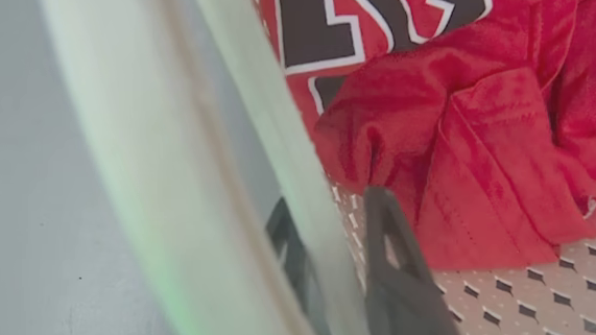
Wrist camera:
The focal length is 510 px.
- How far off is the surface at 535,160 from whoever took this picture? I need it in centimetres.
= 21.2
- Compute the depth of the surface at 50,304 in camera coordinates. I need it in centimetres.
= 45.3
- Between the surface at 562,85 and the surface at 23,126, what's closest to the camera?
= surface at 562,85
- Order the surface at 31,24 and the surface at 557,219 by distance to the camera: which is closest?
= surface at 557,219
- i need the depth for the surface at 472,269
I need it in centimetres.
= 23.2
